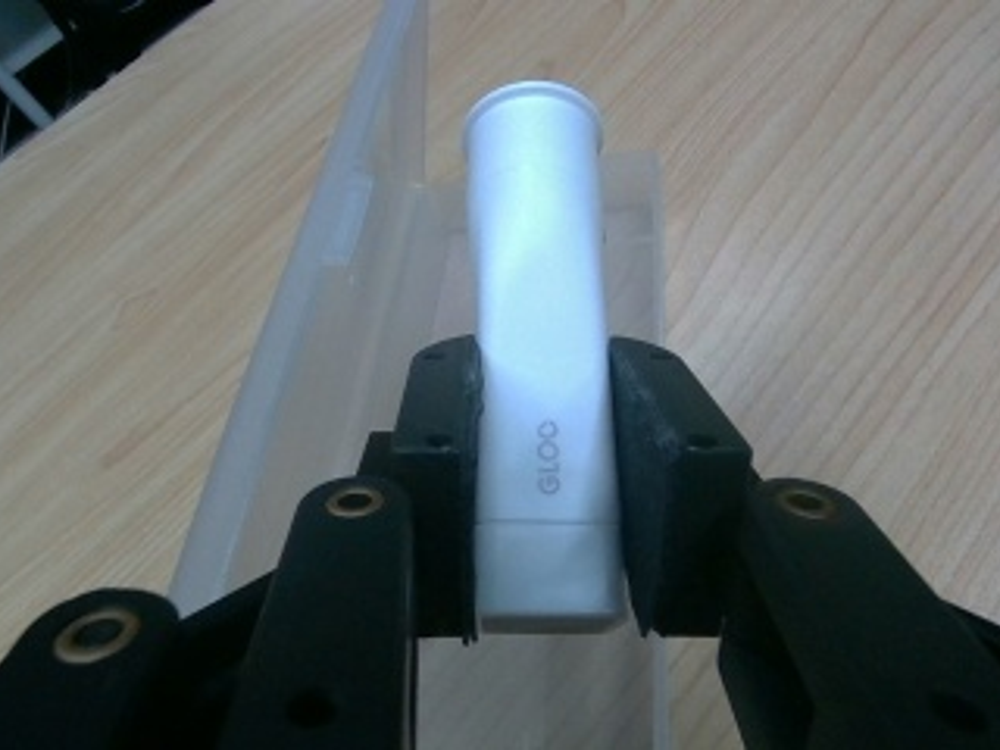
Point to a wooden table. (51, 314)
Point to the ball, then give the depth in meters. Not found.
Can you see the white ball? No.
